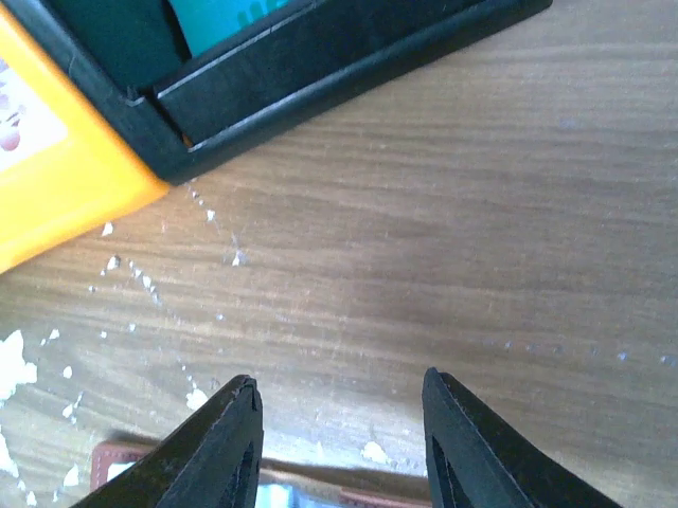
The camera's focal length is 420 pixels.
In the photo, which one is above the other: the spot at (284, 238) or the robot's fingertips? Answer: The spot at (284, 238).
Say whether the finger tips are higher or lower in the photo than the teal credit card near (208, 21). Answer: Lower.
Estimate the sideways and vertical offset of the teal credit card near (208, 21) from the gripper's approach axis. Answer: 4.6 cm left and 8.2 cm up.
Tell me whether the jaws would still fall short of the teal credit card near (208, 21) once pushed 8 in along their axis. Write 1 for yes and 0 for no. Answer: 0
